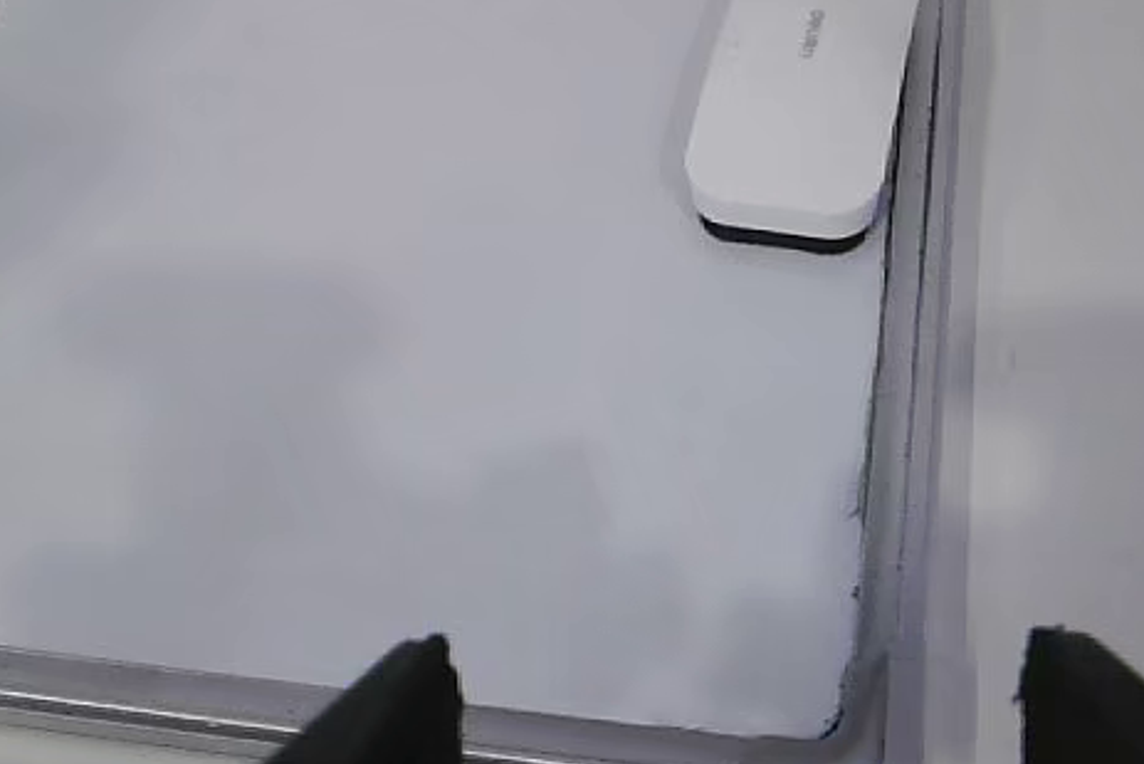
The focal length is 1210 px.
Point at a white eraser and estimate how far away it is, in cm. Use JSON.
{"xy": [791, 137], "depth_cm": 37.0}
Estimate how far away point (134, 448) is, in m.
0.349
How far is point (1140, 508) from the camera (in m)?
0.340
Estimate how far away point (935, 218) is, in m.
0.389
